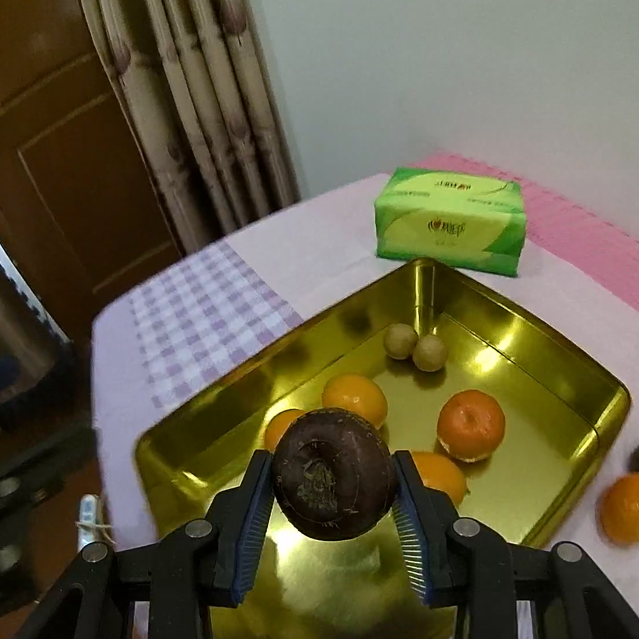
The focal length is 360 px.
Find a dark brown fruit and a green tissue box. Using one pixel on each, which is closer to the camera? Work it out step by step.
Dark brown fruit: pixel (334, 481), depth ≈ 10.0 cm
Green tissue box: pixel (457, 220), depth ≈ 26.8 cm
Comparison: 10.0 < 26.8
Closer: dark brown fruit
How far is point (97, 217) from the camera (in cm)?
91.9
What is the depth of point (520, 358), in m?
0.220
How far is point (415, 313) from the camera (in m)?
0.270
